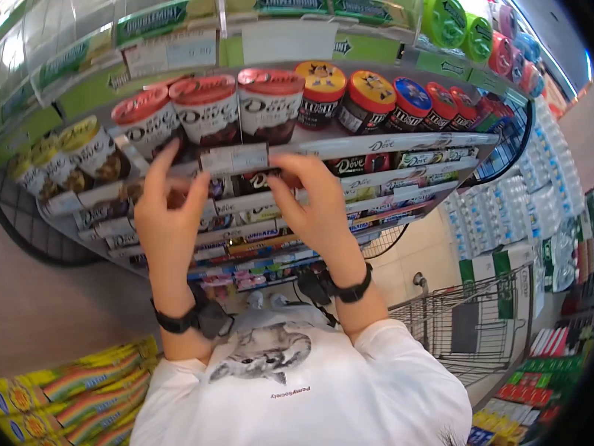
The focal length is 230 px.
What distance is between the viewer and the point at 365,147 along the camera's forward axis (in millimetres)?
281

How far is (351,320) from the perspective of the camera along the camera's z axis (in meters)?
0.346

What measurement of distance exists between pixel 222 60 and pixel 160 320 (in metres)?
0.295

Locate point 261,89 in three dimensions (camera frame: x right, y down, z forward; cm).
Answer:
(-2.9, -11.4, 17.0)

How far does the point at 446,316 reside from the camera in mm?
959

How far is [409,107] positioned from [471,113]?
0.556 feet

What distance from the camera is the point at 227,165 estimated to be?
24.0 centimetres

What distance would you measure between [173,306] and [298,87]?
263mm

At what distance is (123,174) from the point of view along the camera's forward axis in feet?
0.666

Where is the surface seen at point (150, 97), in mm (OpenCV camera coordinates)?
(-122, -105, 142)

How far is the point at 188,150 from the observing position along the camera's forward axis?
0.240m

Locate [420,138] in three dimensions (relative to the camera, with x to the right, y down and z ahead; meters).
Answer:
(0.191, -0.124, 0.294)

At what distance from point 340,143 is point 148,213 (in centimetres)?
23.4

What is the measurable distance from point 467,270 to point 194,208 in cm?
200.0

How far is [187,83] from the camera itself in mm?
152

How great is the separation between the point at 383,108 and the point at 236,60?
0.577ft

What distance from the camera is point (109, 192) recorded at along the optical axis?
8.04 inches

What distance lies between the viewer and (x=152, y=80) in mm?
135
